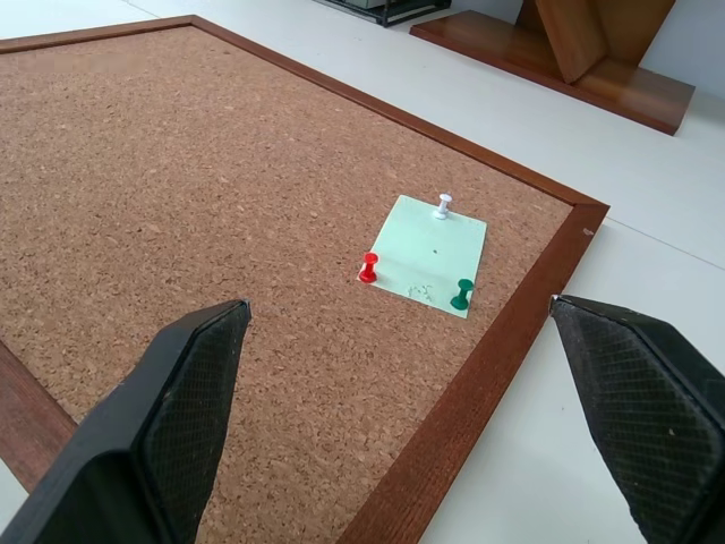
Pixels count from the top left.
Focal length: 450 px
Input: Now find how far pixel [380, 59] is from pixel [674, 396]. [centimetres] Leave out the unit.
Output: 43.9
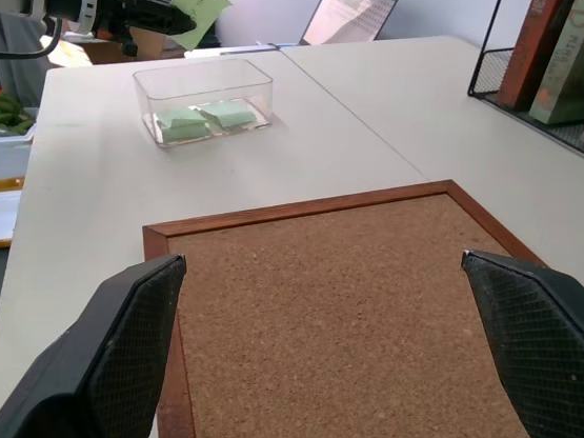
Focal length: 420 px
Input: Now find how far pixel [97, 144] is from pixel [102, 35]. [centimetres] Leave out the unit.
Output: 11.8
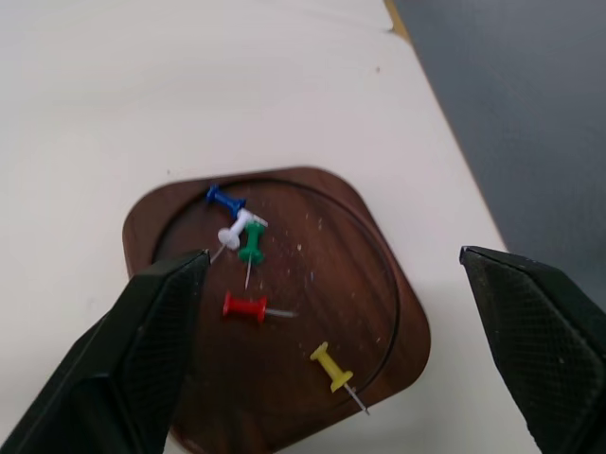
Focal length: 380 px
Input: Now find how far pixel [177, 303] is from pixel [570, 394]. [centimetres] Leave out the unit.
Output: 7.4
